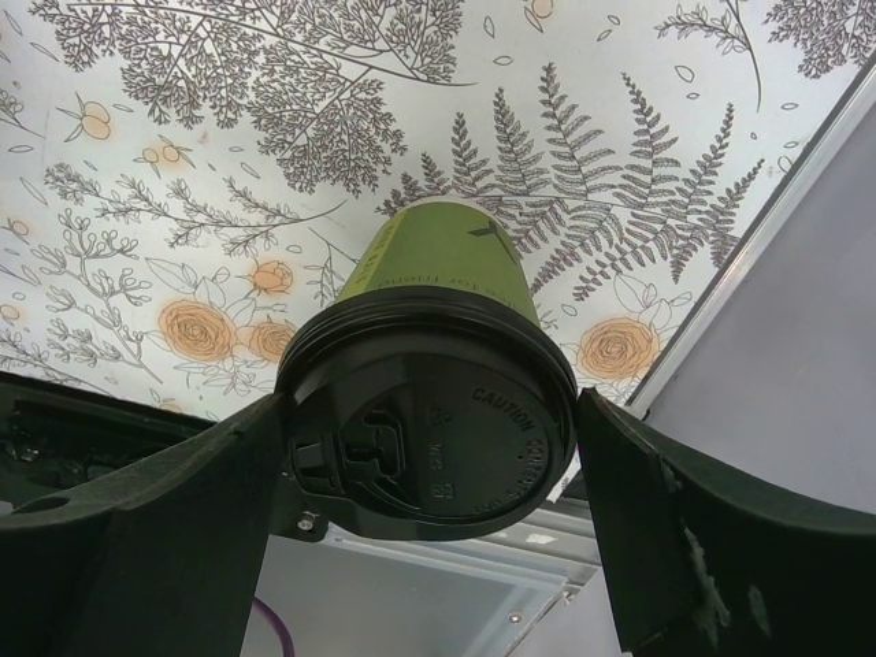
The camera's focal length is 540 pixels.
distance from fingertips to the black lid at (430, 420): 11 mm
